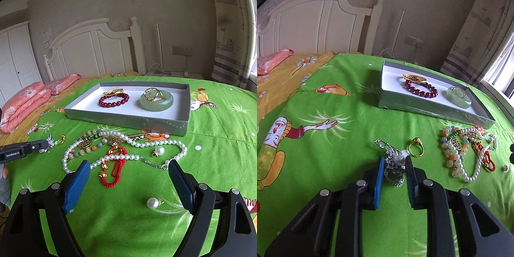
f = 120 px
the silver rhinestone brooch at column 393, row 164 depth value = 124 mm
the point at column 405, row 39 depth value = 852 mm
the point at column 389, row 45 depth value = 892 mm
